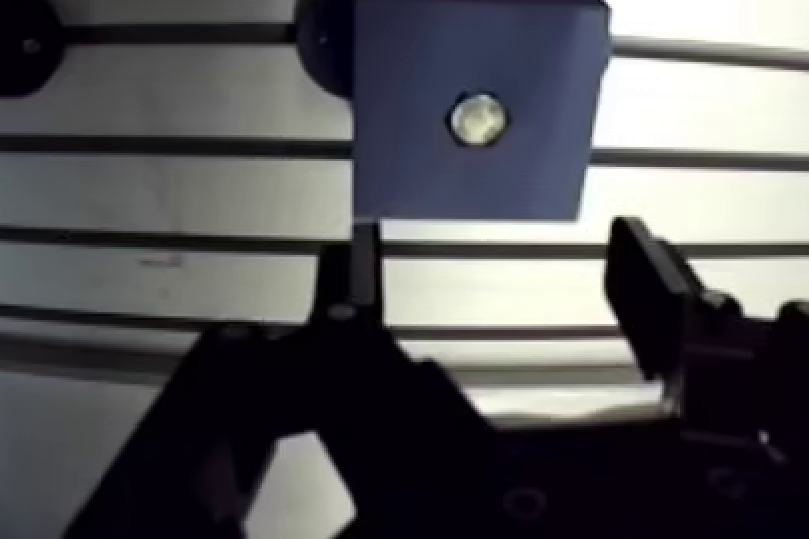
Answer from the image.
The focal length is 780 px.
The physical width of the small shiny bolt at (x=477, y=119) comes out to 18 mm.
